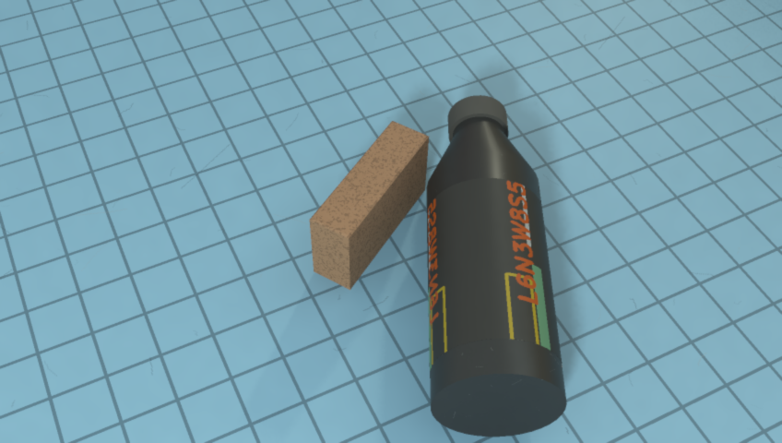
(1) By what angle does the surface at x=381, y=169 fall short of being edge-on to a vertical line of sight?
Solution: 90 deg.
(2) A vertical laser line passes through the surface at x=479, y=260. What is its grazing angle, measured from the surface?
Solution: 76 deg.
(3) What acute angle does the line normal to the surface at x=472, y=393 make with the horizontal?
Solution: 0 deg.
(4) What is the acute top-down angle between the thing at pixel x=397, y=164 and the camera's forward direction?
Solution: 29 deg.
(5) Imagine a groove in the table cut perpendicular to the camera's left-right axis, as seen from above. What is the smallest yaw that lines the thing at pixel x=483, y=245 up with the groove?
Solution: 1 deg.
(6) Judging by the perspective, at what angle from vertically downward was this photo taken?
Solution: 39 deg.
